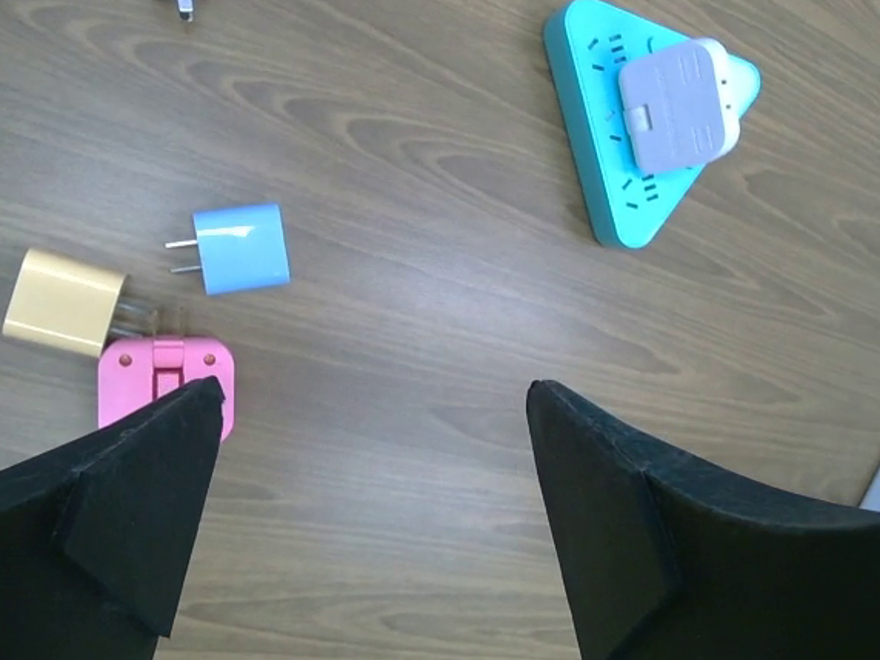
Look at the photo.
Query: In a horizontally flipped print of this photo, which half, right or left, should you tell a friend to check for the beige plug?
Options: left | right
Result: right
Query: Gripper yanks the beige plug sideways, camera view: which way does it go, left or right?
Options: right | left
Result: right
